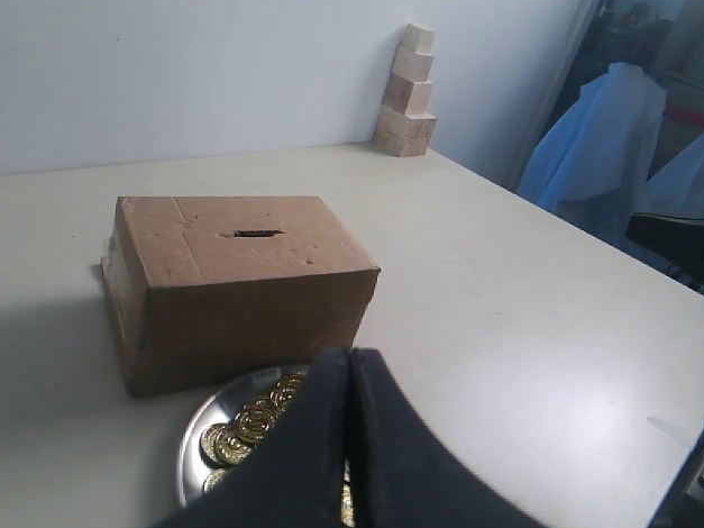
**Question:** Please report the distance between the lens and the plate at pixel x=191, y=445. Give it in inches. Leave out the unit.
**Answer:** 15.3

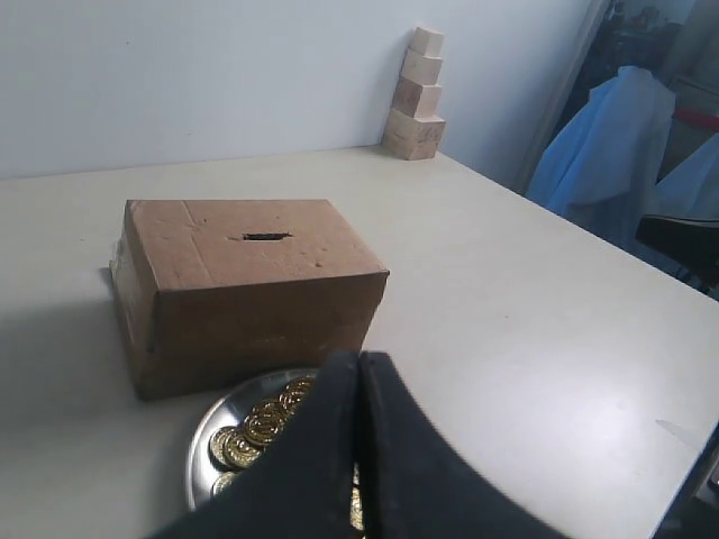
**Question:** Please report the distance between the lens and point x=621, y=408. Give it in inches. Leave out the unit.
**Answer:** 21.9

